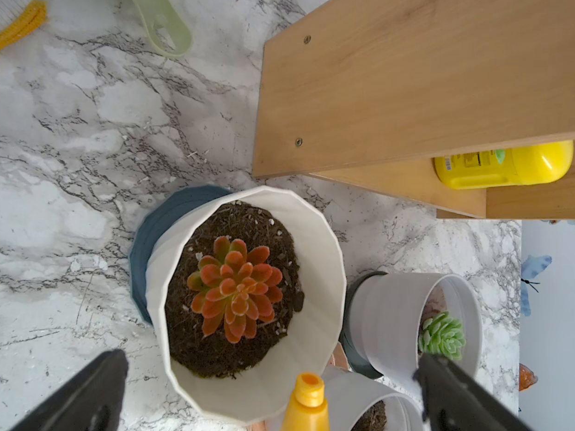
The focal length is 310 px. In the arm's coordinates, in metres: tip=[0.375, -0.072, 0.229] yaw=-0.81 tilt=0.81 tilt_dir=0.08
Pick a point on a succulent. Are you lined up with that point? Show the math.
Succulent: pixel (235, 282)
Where the gripper would land if lowered straight down: (138, 282)
Offset right in the image ≈ 0.044 m
Offset up in the image ≈ 0.007 m
Image right, in the arm's axes = (cos(yaw), sin(yaw)) = (cos(-0.81), sin(-0.81)) = (0.689, -0.724)
Image up, in the arm's axes = (-sin(yaw), cos(yaw)) = (0.724, 0.689)
Move = offset right · image right + offset up · image up = 0.044 · (0.689, -0.724) + 0.007 · (0.724, 0.689) = (0.035, -0.027) m
Goal = tip + move = (0.375, -0.072) + (0.035, -0.027) = (0.410, -0.099) m
Distance to move = √(0.035² + (-0.027)²) = 0.044 m
Lined up (within 0.02 m)? 0.044 ≥ 0.02, so no
